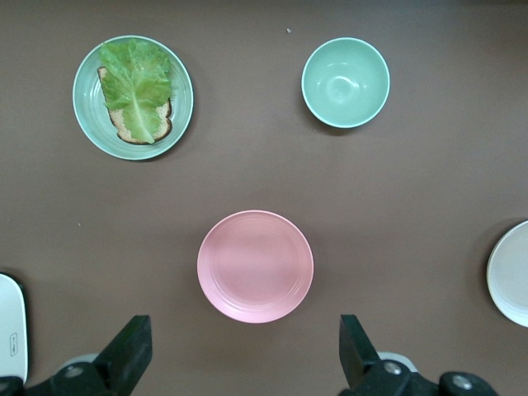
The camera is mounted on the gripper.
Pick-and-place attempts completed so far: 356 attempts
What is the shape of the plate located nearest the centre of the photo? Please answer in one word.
Round
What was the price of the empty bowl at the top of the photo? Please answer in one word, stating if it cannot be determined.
Unknown
How far ahead, along the approach direction, is the pink plate @ (255,266) from the gripper fingers (centimetres)? Leave out the unit.
39.0
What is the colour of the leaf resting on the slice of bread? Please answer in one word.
Green
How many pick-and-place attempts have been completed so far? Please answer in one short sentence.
A total of 356 attempts have been completed.
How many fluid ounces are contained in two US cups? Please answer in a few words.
16 US fluid ounces
